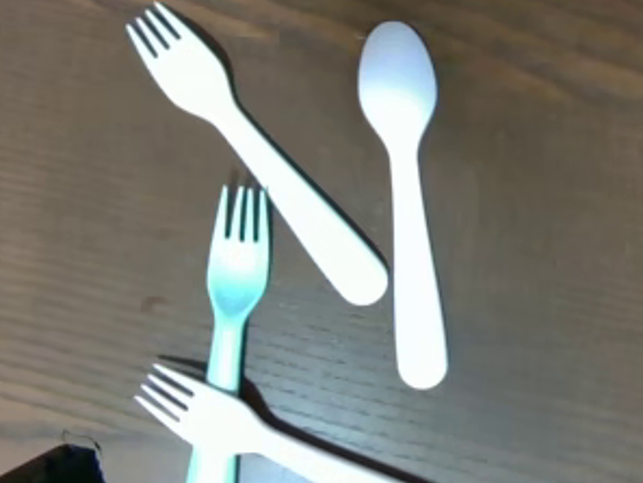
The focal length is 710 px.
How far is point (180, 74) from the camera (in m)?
0.30
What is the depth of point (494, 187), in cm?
31.4
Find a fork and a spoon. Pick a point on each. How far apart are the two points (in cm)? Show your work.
Fork: at (180, 59), depth ≈ 30.0 cm
Spoon: at (397, 63), depth ≈ 30.5 cm
Offset across the image ≈ 9.2 cm
Depth offset = 30.5 − 30.0 = 0.5 cm
Total distance = √(offset across the image² + depth offset²) = √(9.2² + 0.5²) = 9.2 cm
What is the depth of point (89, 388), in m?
0.31
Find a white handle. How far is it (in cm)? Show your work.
Position in the image: (347, 260)
Edges: (223, 116), (378, 297)
Size in pixels = √((378 − 223)² + (297 − 116)²) = 238 px
Real size ≈ 10.4 cm
Depth = focal length × real size ÷ size in pixels = 710 × 10.4 ÷ 238 = 31.0 cm
